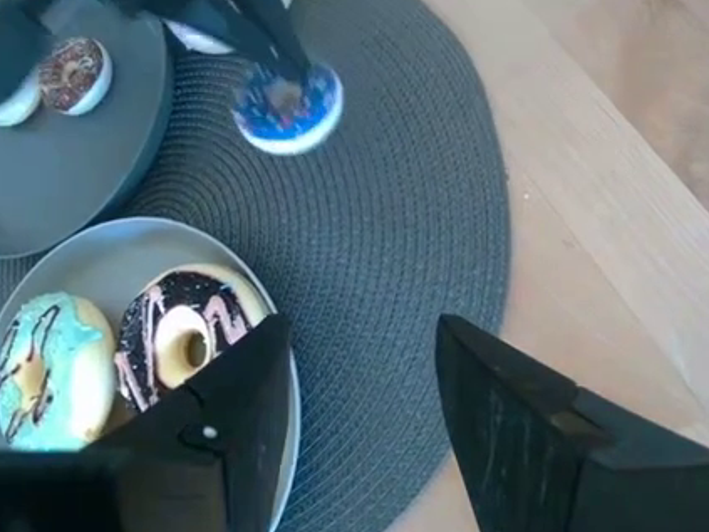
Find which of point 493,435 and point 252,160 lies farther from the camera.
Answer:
point 252,160
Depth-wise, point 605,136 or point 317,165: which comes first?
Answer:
point 605,136
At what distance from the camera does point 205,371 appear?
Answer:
approximately 0.077 metres
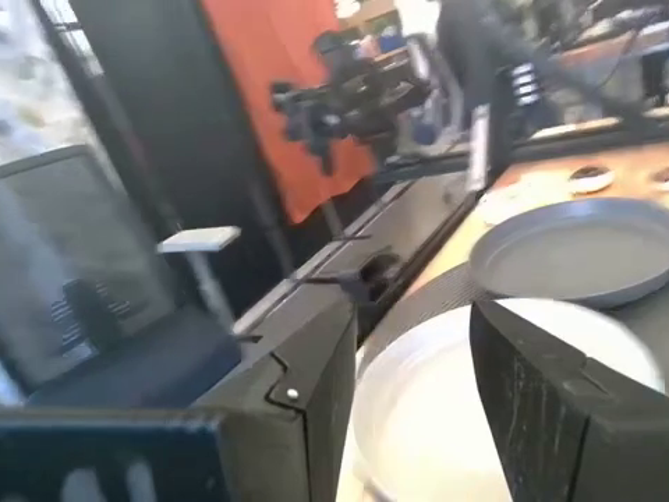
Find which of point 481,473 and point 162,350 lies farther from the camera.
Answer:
point 162,350
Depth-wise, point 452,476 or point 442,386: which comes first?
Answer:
point 452,476
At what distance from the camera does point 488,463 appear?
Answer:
approximately 0.258 metres
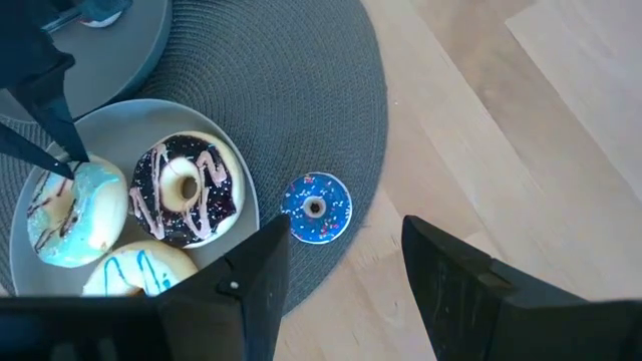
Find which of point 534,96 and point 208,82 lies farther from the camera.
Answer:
point 208,82
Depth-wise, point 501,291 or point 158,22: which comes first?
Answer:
point 501,291
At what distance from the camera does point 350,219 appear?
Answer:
approximately 0.236 metres
